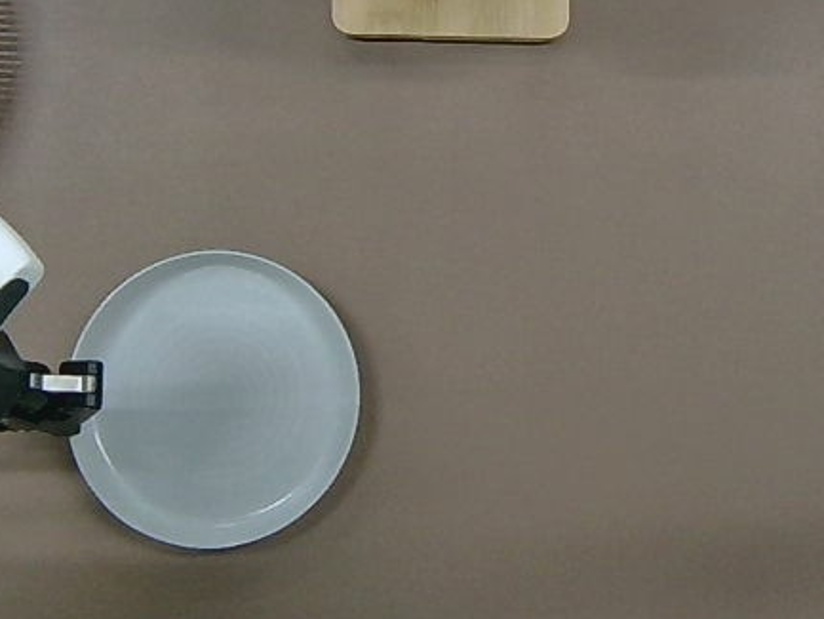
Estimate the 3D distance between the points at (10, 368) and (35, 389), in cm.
2.5
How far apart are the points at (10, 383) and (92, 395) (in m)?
0.051
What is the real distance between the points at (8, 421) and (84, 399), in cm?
4.2
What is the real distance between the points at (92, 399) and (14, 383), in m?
0.049
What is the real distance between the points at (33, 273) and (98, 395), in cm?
11.3
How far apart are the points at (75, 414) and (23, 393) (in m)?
0.052
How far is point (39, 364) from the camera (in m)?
0.722
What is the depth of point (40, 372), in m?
0.724
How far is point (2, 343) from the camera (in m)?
0.693
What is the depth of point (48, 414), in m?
0.771
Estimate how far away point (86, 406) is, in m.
0.744
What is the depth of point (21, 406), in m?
0.733
